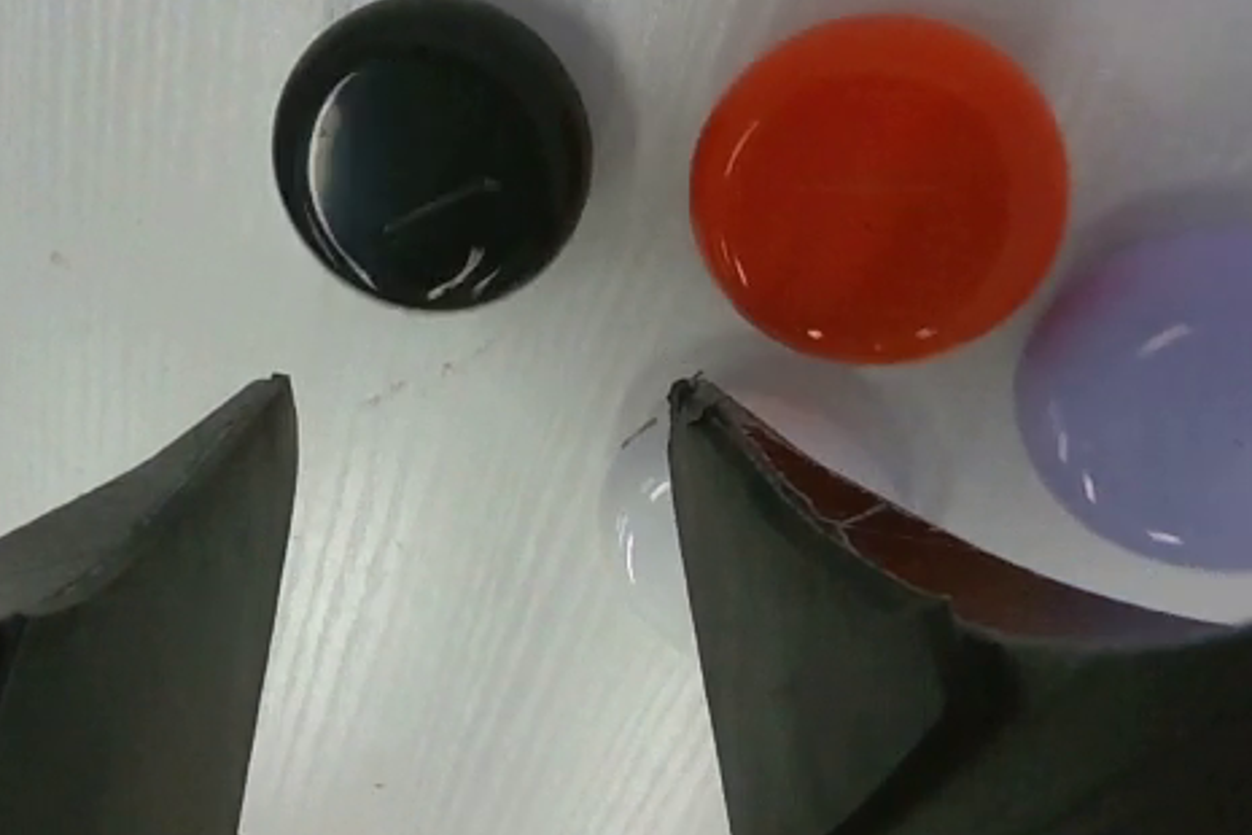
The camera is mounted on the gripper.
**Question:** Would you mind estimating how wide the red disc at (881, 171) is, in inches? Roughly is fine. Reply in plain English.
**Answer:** Roughly 2 in.

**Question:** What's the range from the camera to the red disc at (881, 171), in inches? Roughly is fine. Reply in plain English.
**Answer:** Close to 5 in.

